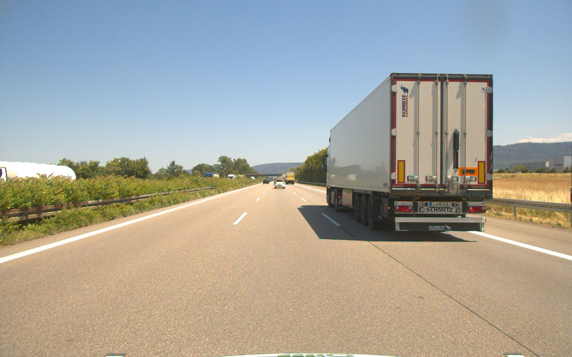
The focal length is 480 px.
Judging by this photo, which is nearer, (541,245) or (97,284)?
(97,284)

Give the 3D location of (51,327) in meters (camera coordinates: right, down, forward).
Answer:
(-2.46, 1.49, 4.93)

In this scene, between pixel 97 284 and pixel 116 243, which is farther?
pixel 116 243

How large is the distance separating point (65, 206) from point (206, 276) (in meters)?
9.08

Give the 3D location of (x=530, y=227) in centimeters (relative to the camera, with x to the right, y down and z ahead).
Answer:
(782, 162, 1573)

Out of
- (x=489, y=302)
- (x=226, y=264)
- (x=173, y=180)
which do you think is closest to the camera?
(x=489, y=302)

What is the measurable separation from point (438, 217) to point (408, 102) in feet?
12.5

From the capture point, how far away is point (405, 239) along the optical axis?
12197 millimetres

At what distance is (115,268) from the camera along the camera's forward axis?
812 centimetres

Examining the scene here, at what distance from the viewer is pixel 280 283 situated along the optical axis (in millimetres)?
7042

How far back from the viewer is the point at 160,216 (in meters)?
19.2

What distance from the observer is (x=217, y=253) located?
988 centimetres

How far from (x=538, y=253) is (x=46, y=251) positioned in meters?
10.2

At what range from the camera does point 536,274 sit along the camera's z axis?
7960 millimetres

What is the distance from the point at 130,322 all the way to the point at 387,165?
877 centimetres

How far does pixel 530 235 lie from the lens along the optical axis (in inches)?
533

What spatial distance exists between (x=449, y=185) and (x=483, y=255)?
1.79 m

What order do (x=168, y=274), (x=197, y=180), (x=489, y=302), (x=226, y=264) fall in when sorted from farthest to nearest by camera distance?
(x=197, y=180) → (x=226, y=264) → (x=168, y=274) → (x=489, y=302)

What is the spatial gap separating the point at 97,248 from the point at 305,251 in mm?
4491

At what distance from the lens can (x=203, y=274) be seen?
7640 millimetres

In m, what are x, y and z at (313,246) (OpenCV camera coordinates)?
(0.53, 1.54, 11.04)

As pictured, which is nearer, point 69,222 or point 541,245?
point 541,245

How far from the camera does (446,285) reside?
702 centimetres
